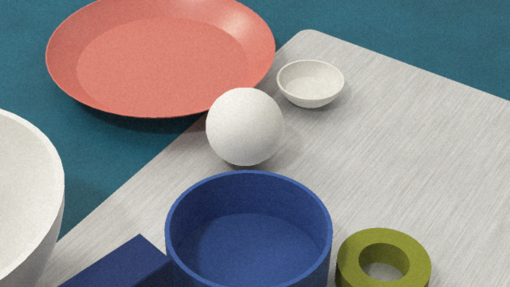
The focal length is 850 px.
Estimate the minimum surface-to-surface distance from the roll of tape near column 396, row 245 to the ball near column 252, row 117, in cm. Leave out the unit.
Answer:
9
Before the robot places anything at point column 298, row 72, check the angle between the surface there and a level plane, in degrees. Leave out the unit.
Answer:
57
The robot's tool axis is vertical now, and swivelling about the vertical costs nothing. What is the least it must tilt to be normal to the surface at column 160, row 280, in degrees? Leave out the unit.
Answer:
90
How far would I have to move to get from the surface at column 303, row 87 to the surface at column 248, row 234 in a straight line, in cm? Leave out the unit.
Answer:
17
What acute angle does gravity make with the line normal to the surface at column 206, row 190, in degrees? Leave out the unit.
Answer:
90
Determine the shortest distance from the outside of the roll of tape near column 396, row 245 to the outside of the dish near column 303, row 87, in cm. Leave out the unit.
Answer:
14
